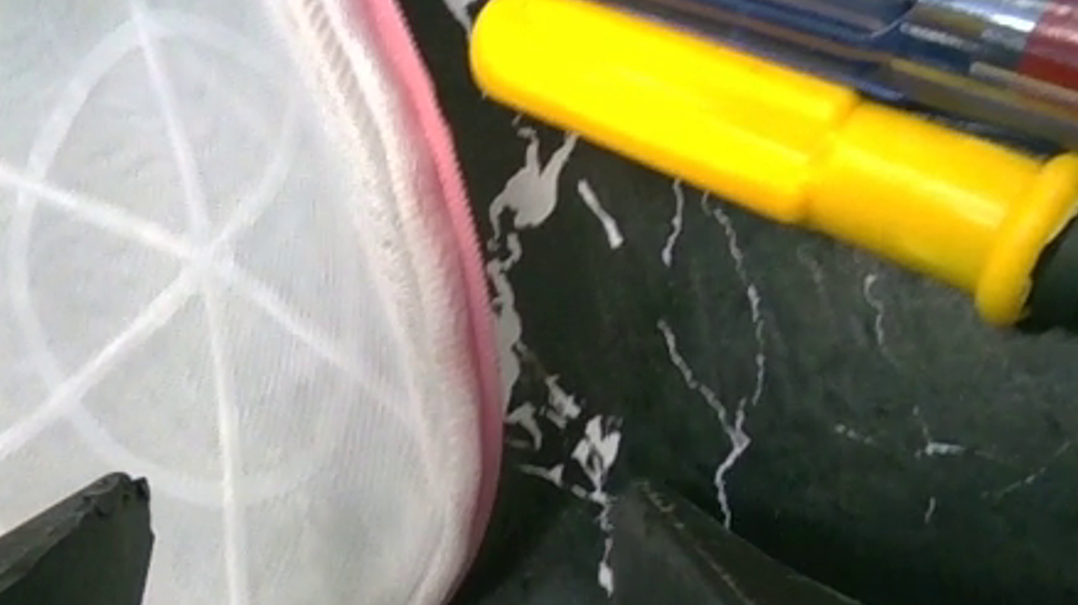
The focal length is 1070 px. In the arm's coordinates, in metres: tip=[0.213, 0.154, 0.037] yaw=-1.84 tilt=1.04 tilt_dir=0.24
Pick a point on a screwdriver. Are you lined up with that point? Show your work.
Screwdriver: pixel (975, 212)
Going straight down, the gripper lands at: (423, 495)
Gap right in the image ≈ 0.074 m
Gap up in the image ≈ 0.035 m
Image right, in the arm's axes = (cos(yaw), sin(yaw)) = (cos(-1.84), sin(-1.84)) = (-0.266, -0.964)
Image up, in the arm's axes = (-sin(yaw), cos(yaw)) = (0.964, -0.266)
Move = gap right × image right + gap up × image up = 0.074 × (-0.266, -0.964) + 0.035 × (0.964, -0.266) = (0.014, -0.081) m
Goal = tip + move = (0.213, 0.154) + (0.014, -0.081) = (0.227, 0.073) m
Distance to move = √(0.014² + (-0.081)²) = 0.082 m
Lined up (within 0.02 m)? 0.082 ≥ 0.02, so no
